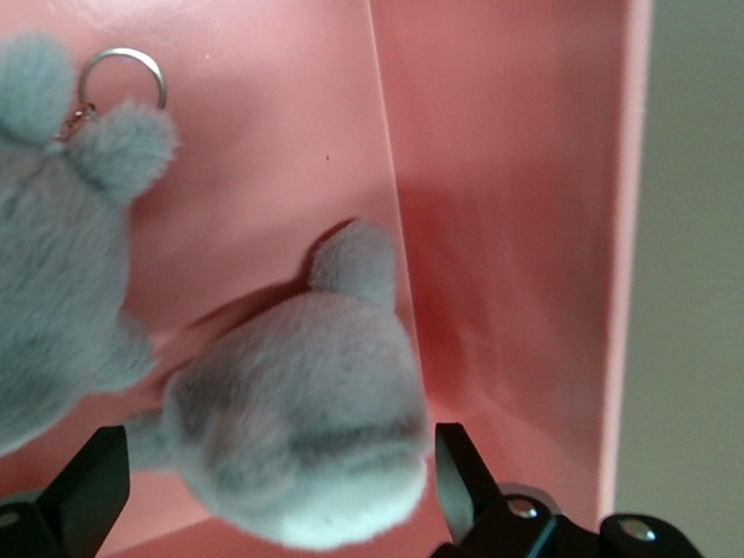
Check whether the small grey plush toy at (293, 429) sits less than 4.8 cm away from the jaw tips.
Yep.
